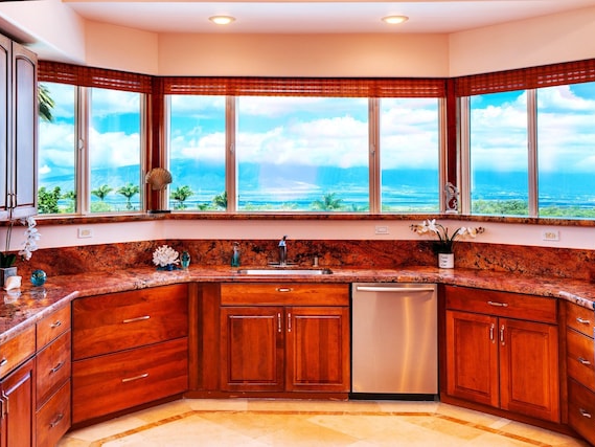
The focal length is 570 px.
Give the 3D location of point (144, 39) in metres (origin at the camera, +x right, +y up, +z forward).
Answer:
(-1.16, 1.40, 4.35)

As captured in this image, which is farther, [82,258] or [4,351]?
[82,258]

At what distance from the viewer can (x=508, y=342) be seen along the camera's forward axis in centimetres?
355

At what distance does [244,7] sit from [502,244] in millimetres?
2479

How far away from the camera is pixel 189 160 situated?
4.56 meters

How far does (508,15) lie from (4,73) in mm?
3207

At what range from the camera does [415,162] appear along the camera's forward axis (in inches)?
178

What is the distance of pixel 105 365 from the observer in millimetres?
3565

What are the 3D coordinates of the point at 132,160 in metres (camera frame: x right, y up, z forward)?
(-1.28, 0.49, 4.42)

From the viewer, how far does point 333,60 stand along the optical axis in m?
4.41

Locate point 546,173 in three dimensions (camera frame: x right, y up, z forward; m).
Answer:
(1.78, 0.36, 4.04)

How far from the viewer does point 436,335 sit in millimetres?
3916

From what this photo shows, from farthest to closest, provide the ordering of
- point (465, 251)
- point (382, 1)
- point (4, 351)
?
1. point (465, 251)
2. point (382, 1)
3. point (4, 351)

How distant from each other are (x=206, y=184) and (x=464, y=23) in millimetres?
2298

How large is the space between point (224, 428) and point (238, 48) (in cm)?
277

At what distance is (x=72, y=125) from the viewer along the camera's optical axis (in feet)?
13.5

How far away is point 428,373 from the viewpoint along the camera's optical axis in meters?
3.93

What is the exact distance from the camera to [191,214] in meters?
4.47

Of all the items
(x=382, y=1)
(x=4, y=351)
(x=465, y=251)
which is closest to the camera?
(x=4, y=351)

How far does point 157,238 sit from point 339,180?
151 centimetres

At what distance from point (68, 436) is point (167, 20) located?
2.82 metres
